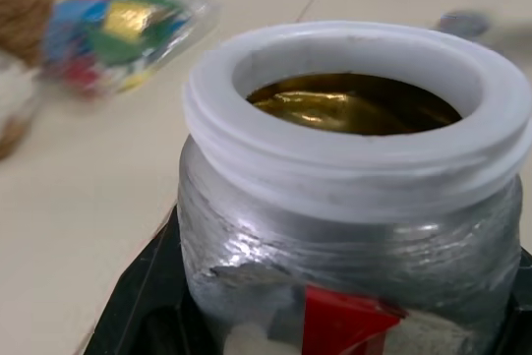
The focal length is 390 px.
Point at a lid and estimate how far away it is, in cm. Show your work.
Location: (462, 24)
Edge pixels: (441, 16), (487, 30)
Size in pixels = √((487 - 441)² + (30 - 16)²) = 48 px
True size ≈ 5.1 cm
Depth = focal length · true size / size in pixels = 390 · 5.1 / 48 = 41.4 cm
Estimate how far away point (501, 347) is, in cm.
6.1
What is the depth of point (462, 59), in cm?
6.1
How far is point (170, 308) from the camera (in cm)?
5.7
